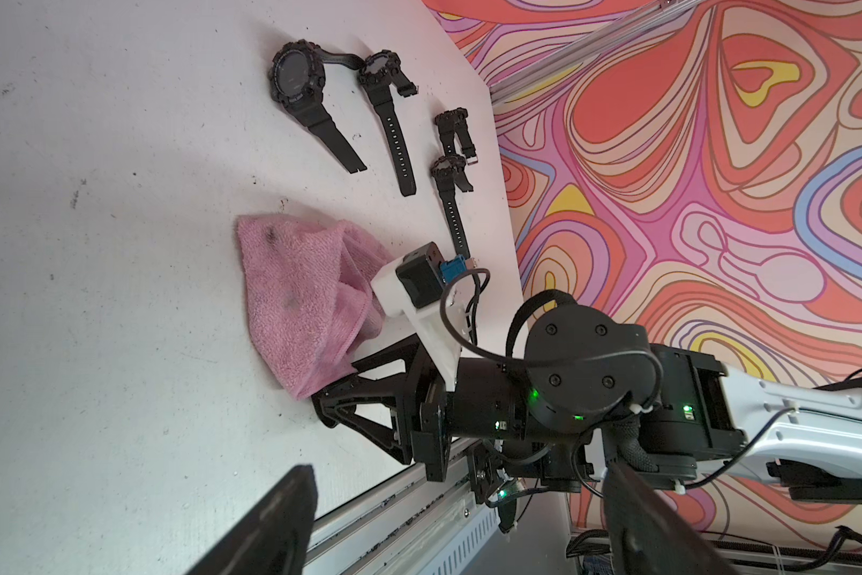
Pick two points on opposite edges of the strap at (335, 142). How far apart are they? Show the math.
Real span ≈ 7.9 cm
Edge pixels: (306, 108), (360, 171)
Span in the image = √((360 - 306)² + (171 - 108)²) = 83 px
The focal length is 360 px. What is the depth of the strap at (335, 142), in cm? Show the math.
Depth = focal length · real span / span in the image = 360 · 7.9 / 83 = 34.3 cm
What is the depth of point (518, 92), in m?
0.928
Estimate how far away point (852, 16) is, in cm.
63.3
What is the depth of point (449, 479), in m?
0.445
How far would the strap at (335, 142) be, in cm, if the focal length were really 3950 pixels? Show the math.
Depth = focal length · real span / span in the image = 3950 · 7.9 / 83 = 376.0 cm
